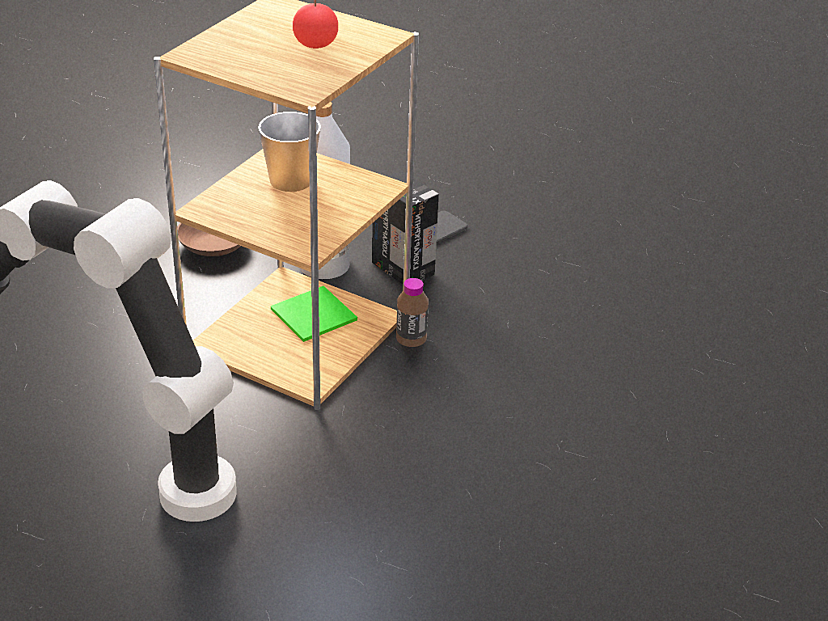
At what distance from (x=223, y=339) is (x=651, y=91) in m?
1.22

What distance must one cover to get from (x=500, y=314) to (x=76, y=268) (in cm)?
72.5

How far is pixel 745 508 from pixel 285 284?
2.734 ft

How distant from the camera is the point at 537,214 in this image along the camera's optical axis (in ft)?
7.80

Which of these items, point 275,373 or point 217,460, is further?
point 275,373

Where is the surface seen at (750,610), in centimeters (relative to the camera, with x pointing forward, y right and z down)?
(165.2, 43.1, 38.4)

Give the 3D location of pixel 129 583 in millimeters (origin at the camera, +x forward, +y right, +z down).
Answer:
(1654, -364, 350)

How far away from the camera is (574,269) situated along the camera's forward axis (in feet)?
7.36

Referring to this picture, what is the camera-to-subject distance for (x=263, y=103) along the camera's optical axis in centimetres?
268.2

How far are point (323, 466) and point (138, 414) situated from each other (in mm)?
296

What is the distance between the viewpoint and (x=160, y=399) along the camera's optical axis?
1.63 meters

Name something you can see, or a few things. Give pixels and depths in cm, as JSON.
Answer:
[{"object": "cup", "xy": [287, 149], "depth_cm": 187.5}, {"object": "box", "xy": [394, 234], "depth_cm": 215.1}]

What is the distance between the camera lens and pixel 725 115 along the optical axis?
270.8 centimetres

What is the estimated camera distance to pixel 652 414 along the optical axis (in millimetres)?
1947

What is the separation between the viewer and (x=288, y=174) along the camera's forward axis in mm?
1907

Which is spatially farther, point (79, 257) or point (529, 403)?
point (529, 403)

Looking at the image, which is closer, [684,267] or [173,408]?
[173,408]

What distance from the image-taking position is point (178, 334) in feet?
5.29
